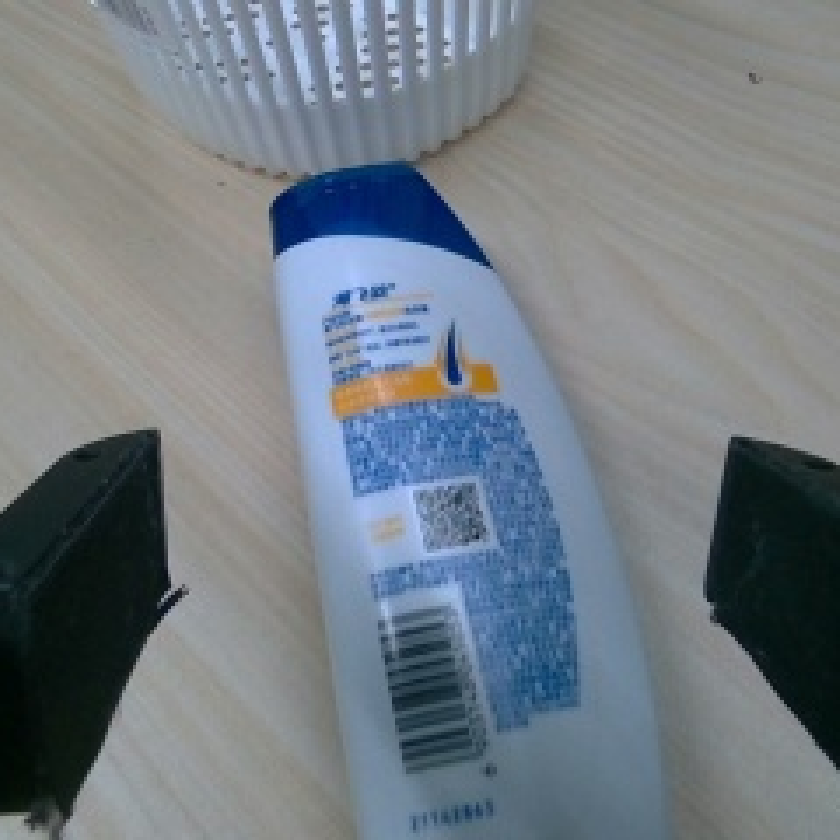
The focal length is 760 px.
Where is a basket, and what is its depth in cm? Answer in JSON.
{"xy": [323, 71], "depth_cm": 19.4}
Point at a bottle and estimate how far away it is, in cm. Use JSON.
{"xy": [446, 491], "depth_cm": 14.6}
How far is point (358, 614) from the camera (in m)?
0.14
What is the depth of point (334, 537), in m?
0.15
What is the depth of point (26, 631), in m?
0.06
